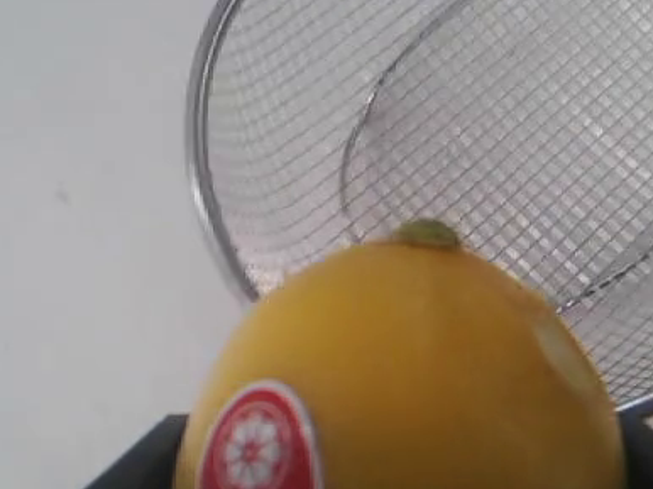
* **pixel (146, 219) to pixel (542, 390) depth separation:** 9.0 inches.
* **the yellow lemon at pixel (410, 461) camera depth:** 3.2 inches.
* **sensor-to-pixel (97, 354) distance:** 11.7 inches.
